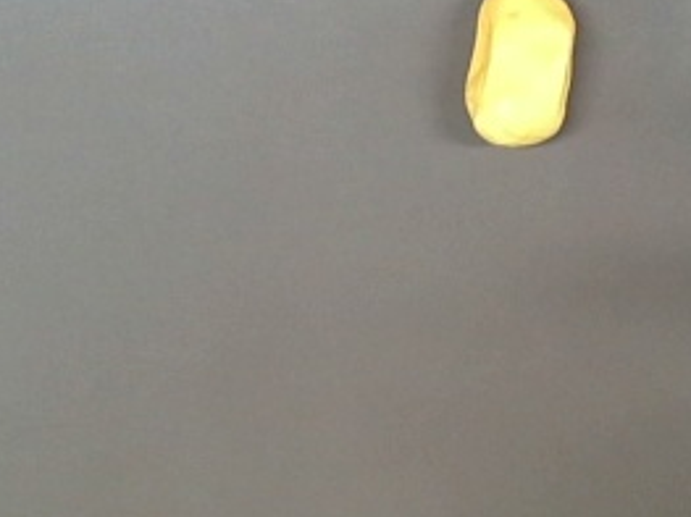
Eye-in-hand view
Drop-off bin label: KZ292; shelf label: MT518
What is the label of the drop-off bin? The drop-off bin label is KZ292.
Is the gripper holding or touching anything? No gripper is visible in the photo, and nothing is seen being held.
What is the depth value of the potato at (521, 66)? 54.8 centimeters
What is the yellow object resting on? The yellow object is resting on a plain grey surface.
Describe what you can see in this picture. A yellow, rounded, oblong object that looks like a potato lies near the top edge of an otherwise empty grey surface.
